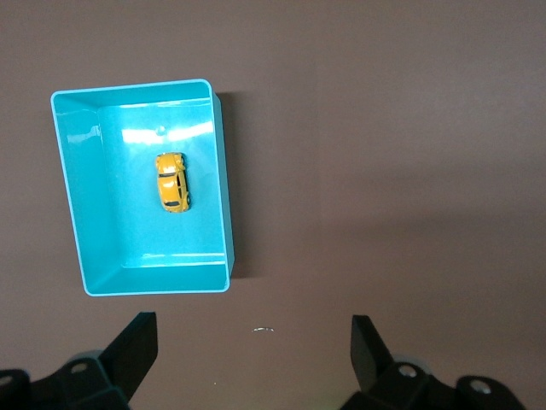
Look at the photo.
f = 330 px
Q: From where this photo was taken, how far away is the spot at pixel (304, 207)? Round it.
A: About 0.59 m.
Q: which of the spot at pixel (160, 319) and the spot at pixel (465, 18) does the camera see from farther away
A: The spot at pixel (160, 319).
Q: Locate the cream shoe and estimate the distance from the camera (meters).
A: There isn't a cream shoe in this view.
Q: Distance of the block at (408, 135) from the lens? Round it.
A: I can't find the block in this picture.
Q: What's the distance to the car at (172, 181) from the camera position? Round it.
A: About 0.56 m.
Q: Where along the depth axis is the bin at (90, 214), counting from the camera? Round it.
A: About 0.55 m.
